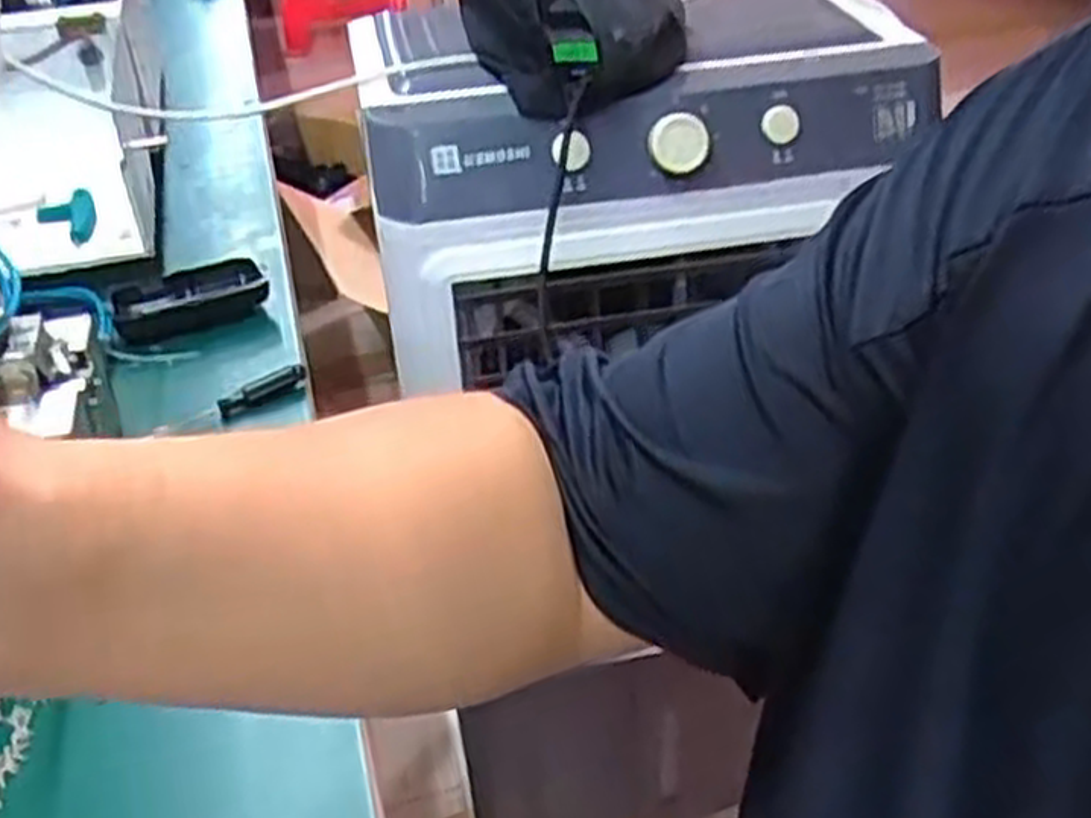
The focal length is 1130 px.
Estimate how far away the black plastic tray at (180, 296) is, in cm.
82.7
